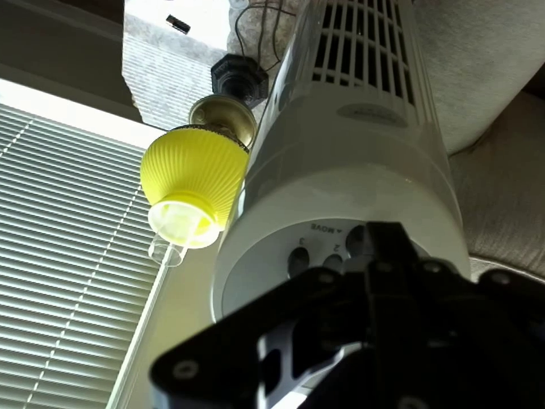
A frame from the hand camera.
> Relative to the camera, is pixel column 79, row 386 nearer than pixel column 256, row 115? True or false?
True.
> Does the camera see pixel column 80, row 65 from a shorter distance than pixel column 125, row 351? True or false?
False.
> Would you say pixel column 43, row 42 sits under 0.9 meters away from the camera? True or false?
False.
> Tell me the distance from the viewpoint to pixel column 543, row 142.
Close to 0.875 meters.
> Give me the range from the camera to pixel column 501, row 120.
I'd estimate 0.890 meters.
